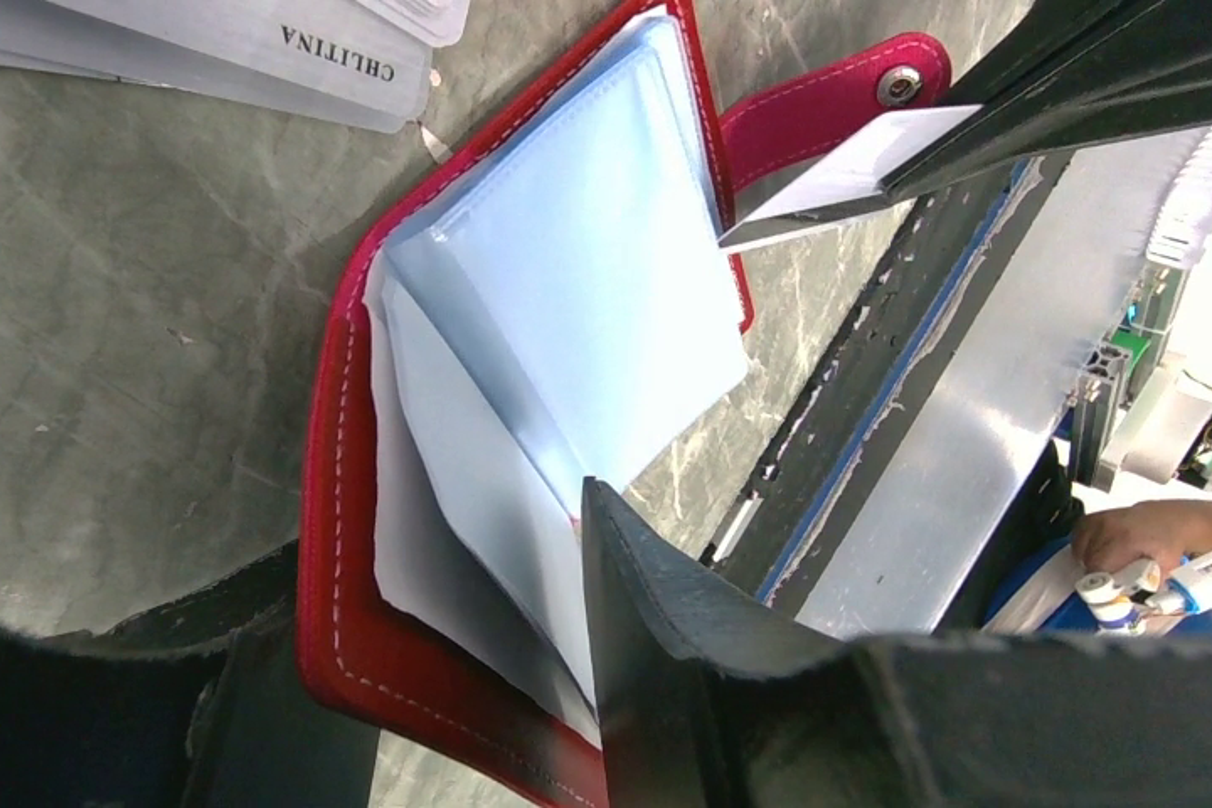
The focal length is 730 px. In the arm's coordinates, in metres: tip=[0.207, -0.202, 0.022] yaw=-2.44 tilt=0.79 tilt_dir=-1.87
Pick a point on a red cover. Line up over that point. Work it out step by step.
Red cover: pixel (386, 669)
Going straight down, the gripper lands at: (495, 493)
Gap right in the picture ≈ -0.046 m
Gap up in the picture ≈ 0.012 m (measured in the arm's xy plane; from this camera angle, the point appears below the landing spot)
Picture right, in the arm's axes = (cos(yaw), sin(yaw)) = (cos(-2.44), sin(-2.44)) = (-0.764, -0.645)
Picture up, in the arm's axes = (-sin(yaw), cos(yaw)) = (0.645, -0.764)
Move = gap right × picture right + gap up × picture up = -0.046 × (-0.764, -0.645) + 0.012 × (0.645, -0.764) = (0.043, 0.021) m
New position = tip + move = (0.207, -0.202) + (0.043, 0.021) = (0.250, -0.181) m
Distance to move = √(0.043² + 0.021²) = 0.048 m
Lined up to begin with (within 0.02 m)? 0.048 ≥ 0.02, so no
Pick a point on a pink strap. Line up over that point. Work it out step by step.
Pink strap: pixel (797, 118)
Going straight down, the gripper lands at: (495, 493)
Gap right in the picture ≈ 0.093 m
Gap up in the picture ≈ 0.067 m
Picture right, in the arm's axes = (cos(yaw), sin(yaw)) = (cos(-2.44), sin(-2.44)) = (-0.764, -0.645)
Picture up, in the arm's axes = (-sin(yaw), cos(yaw)) = (0.645, -0.764)
Move = gap right × picture right + gap up × picture up = 0.093 × (-0.764, -0.645) + 0.067 × (0.645, -0.764) = (-0.028, -0.111) m
New position = tip + move = (0.207, -0.202) + (-0.028, -0.111) = (0.179, -0.313) m
Distance to move = √((-0.028)² + (-0.111)²) = 0.114 m
Lined up to begin with (within 0.02 m)? 0.114 ≥ 0.02, so no
